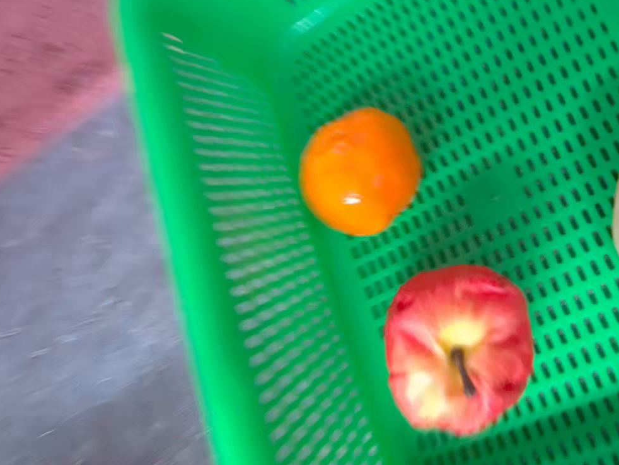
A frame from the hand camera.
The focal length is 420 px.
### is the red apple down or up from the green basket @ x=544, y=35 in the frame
down

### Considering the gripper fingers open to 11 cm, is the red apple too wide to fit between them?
Nope

